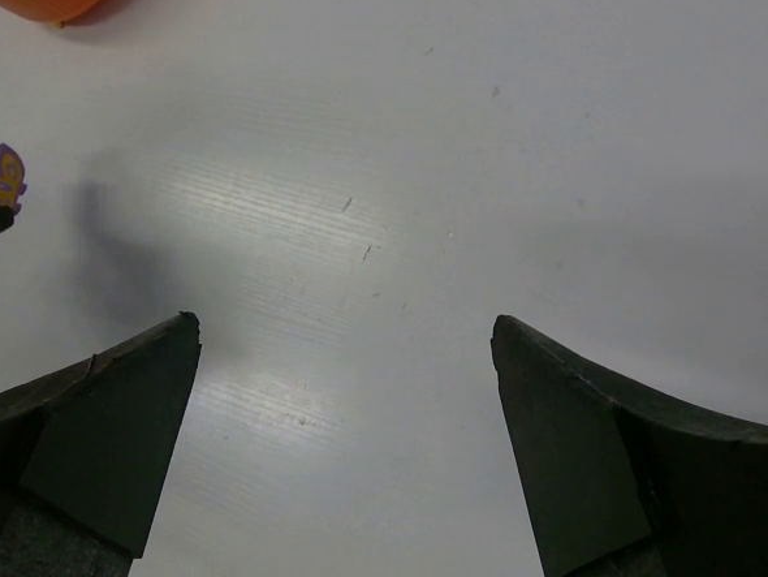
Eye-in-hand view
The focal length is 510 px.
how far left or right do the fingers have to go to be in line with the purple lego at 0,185 left 237 mm
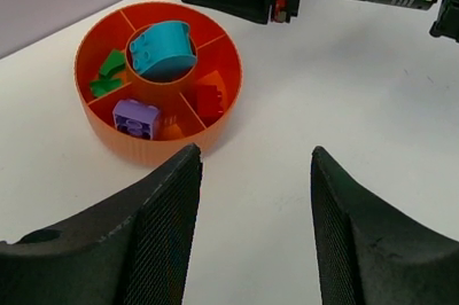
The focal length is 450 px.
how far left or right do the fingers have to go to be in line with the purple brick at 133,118 left 104 mm
